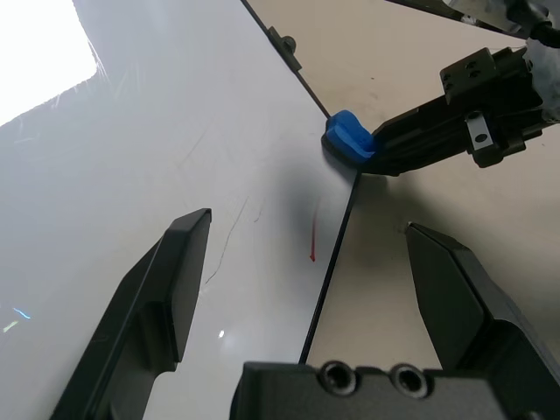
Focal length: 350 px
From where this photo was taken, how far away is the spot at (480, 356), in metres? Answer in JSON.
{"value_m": 0.084}
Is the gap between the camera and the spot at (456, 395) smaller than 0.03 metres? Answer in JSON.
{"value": false}
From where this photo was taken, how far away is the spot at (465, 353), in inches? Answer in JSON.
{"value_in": 3.3}
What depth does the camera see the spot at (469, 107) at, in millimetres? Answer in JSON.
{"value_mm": 212}
